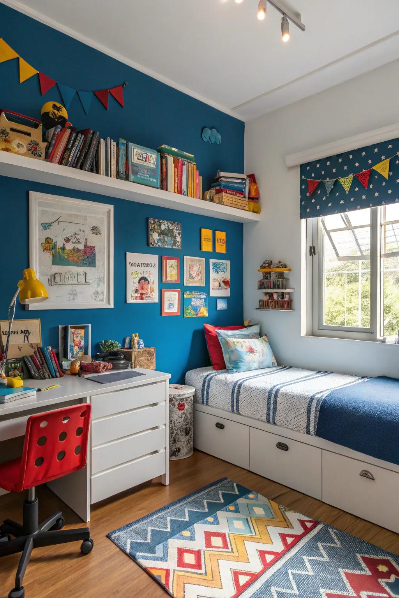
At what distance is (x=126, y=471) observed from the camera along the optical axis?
2285 mm

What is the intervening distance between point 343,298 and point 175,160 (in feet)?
5.88

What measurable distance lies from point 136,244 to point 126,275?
0.25 metres

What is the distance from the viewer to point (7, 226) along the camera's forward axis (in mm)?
2318

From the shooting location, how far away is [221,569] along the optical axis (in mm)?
1744

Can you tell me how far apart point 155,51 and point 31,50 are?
86 cm

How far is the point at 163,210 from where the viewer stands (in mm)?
3145

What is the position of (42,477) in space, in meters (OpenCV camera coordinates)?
(-0.71, 0.81, 1.73)

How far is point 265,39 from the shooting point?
2.59 m

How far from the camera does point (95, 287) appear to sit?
2721 mm

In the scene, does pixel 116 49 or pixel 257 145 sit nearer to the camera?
pixel 116 49

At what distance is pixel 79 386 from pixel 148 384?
1.43ft

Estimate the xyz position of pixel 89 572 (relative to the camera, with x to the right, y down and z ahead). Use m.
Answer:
(-0.50, 1.24, 1.72)

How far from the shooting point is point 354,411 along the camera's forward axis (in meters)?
2.15

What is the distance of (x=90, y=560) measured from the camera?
1796mm

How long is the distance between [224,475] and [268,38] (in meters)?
3.02

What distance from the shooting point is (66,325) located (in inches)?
102

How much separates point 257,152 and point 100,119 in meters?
1.63

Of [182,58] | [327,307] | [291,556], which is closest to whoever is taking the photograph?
[291,556]

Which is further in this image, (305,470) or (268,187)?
(268,187)

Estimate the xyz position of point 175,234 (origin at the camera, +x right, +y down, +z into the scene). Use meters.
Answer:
(-0.20, -0.55, 3.22)

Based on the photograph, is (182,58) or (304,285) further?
(304,285)

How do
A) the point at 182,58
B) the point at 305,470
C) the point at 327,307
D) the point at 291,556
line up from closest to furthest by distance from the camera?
the point at 291,556
the point at 305,470
the point at 182,58
the point at 327,307
